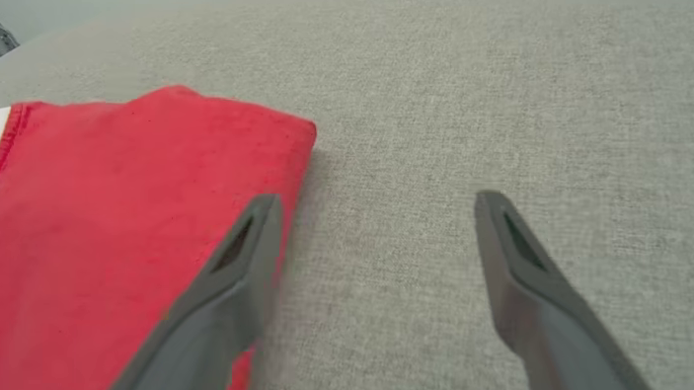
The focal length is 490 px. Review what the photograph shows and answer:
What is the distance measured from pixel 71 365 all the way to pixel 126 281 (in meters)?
0.030

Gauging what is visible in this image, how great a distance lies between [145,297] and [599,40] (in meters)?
0.244

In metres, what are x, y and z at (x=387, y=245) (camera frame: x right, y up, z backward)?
(0.016, -0.019, -0.188)

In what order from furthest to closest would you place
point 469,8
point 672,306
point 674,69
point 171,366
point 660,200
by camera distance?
point 469,8 → point 674,69 → point 660,200 → point 672,306 → point 171,366

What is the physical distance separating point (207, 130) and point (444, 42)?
0.154m

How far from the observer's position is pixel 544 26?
271 millimetres

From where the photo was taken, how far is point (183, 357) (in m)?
0.070

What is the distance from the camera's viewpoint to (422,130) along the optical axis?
0.747 ft

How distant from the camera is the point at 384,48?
29.4 centimetres

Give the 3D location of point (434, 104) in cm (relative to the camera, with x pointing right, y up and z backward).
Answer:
(4.4, 4.5, -24.0)

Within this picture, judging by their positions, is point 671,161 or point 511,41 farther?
point 511,41

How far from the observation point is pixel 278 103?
277 mm

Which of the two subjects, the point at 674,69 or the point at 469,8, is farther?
the point at 469,8

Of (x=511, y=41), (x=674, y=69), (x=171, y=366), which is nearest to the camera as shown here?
(x=171, y=366)

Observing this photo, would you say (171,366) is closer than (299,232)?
Yes

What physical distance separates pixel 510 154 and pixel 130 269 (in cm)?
15.4

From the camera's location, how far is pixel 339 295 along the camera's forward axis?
17.9cm

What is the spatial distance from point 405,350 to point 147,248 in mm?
97

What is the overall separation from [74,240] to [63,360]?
1.79 inches

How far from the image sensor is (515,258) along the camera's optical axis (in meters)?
0.088

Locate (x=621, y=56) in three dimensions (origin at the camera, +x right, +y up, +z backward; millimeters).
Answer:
(136, 68, -233)

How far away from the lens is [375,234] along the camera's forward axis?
19.3cm

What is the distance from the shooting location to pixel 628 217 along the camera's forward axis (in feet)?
0.557
